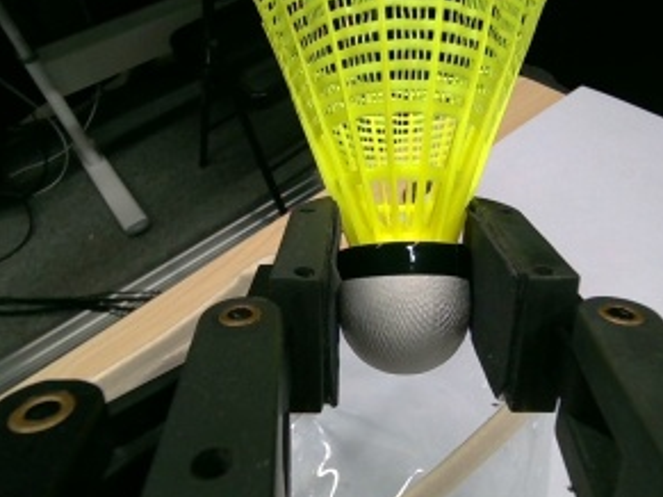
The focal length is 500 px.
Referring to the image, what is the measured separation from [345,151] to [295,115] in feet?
5.36

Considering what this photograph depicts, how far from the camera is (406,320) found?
0.276 feet

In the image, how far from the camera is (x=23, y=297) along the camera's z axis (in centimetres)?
133.9

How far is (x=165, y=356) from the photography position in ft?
1.39

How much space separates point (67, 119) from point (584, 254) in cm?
150.8

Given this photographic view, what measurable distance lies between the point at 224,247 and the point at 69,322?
0.41m

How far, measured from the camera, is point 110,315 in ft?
4.17

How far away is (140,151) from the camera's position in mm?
1671

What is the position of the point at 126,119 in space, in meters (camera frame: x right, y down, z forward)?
(-0.720, -0.455, 1.791)

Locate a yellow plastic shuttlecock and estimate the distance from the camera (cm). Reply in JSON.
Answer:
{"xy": [404, 137], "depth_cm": 8.3}

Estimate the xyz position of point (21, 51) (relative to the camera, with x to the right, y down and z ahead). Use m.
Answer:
(-0.790, -0.506, 1.312)

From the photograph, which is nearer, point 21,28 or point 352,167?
point 352,167

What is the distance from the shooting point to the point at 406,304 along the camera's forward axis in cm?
8.4

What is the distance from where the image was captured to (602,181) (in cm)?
46.2

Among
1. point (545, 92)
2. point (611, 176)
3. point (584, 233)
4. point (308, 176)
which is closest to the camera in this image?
point (584, 233)

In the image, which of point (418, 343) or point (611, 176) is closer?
point (418, 343)

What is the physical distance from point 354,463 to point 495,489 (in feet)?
0.30

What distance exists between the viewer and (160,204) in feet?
4.92
